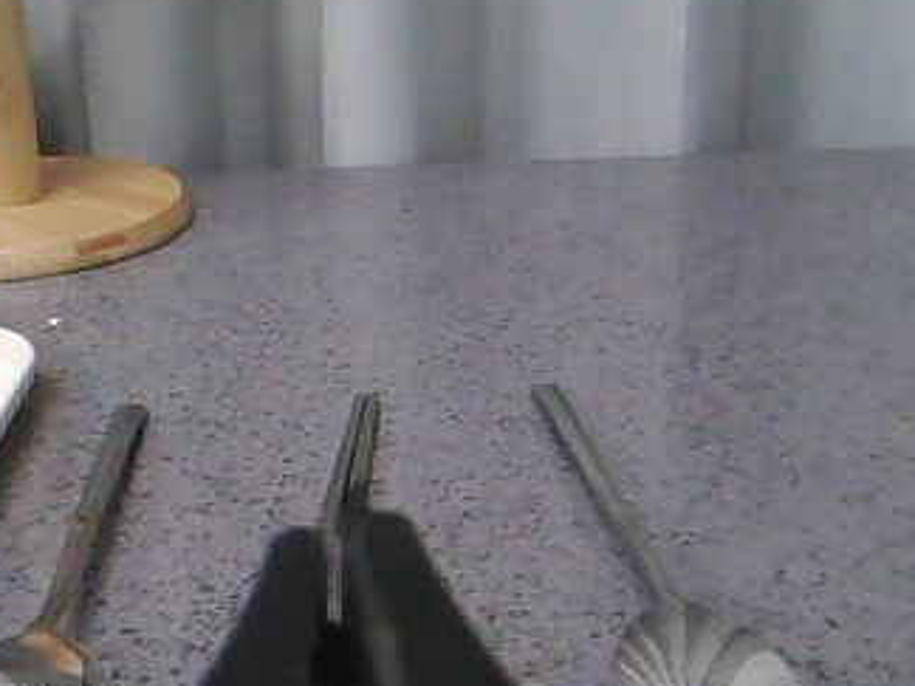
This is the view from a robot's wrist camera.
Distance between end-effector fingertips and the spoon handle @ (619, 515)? 23.8 centimeters.
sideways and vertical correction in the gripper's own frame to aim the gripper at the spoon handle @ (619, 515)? Right: 6.9 centimeters, then down: 11.1 centimeters.
